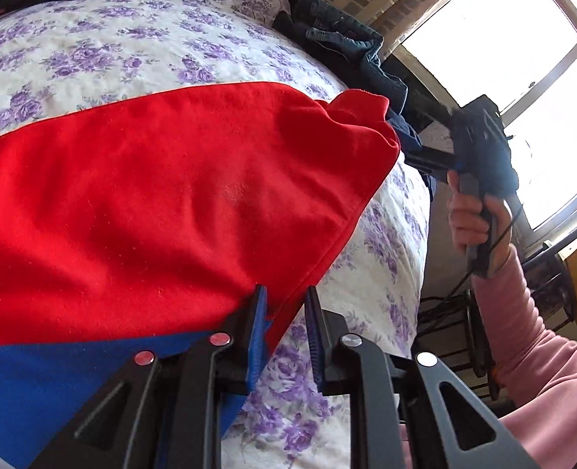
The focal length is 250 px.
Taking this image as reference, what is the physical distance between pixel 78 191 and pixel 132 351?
71 mm

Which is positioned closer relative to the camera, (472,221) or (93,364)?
(93,364)

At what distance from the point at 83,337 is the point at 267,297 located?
8.4 centimetres

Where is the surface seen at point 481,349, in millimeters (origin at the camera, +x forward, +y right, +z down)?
(623, 711, 424)

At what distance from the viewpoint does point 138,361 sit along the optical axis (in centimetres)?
5.6

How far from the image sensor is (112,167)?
0.302 feet

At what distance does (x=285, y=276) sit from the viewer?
0.416 feet

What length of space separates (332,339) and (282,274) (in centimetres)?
5.3

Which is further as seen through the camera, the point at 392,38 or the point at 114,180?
the point at 392,38

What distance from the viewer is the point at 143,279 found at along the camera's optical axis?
0.087 meters

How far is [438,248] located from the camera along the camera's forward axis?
0.929 meters

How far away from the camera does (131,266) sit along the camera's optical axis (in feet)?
0.282

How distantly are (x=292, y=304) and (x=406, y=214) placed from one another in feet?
0.771

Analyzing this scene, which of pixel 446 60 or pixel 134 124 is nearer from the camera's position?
pixel 134 124

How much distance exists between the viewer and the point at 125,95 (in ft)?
0.399

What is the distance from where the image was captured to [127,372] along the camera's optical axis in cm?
5.1

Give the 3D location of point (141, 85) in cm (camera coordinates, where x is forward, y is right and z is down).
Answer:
(13.4, -10.8, -11.1)

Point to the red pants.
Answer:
[158,195]
